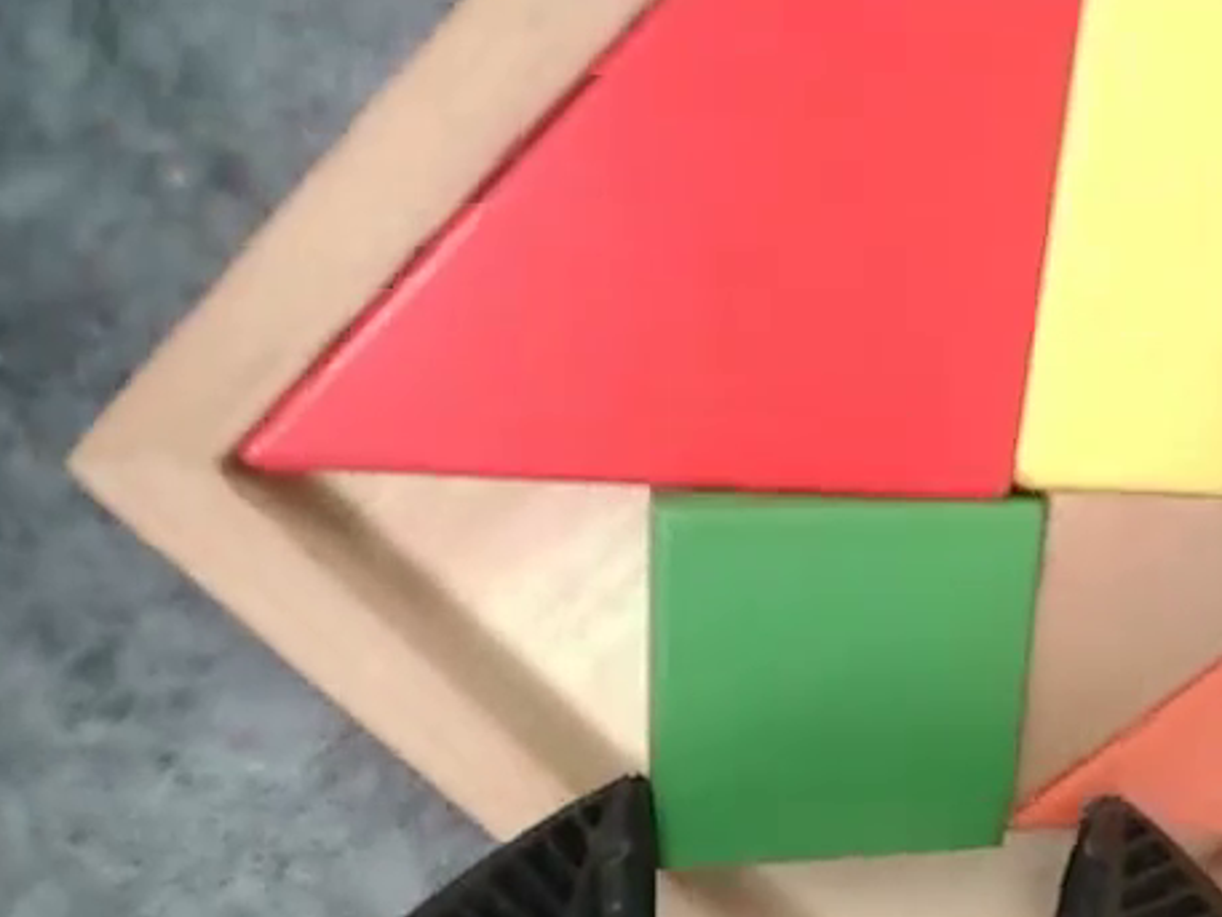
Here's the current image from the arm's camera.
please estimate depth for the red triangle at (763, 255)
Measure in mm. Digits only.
103
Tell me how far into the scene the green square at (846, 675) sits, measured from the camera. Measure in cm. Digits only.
11.8
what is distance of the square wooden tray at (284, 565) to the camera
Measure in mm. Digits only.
116
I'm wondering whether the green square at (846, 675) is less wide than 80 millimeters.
Yes
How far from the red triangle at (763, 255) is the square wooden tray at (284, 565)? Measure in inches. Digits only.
2.1
